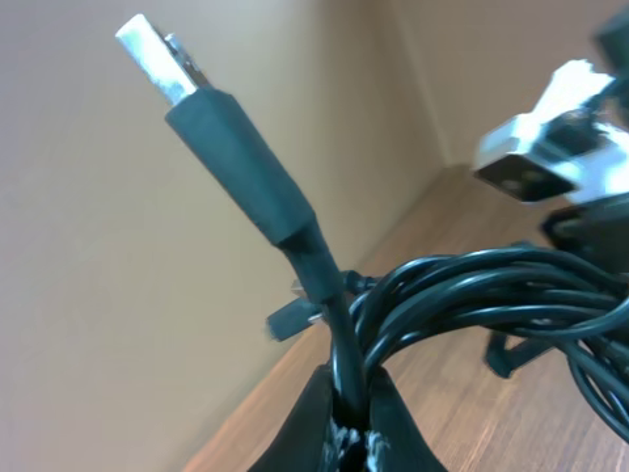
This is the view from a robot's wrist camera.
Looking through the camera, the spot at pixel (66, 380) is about 56 centimetres away.
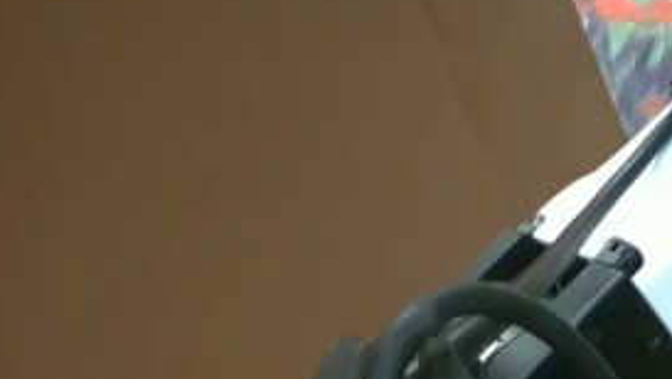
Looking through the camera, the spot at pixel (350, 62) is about 82 centimetres away.
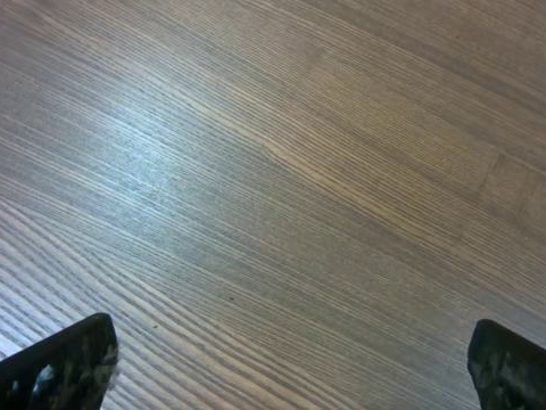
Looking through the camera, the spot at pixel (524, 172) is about 28 centimetres away.
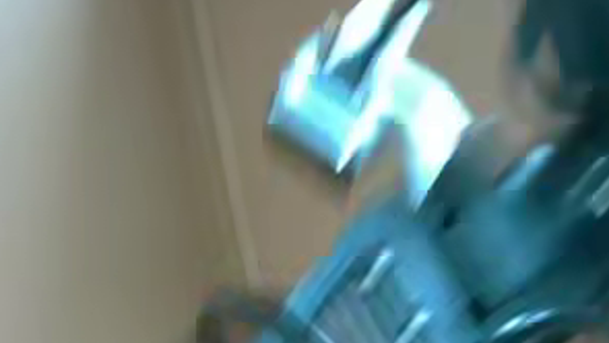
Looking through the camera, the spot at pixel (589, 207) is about 21 centimetres away.
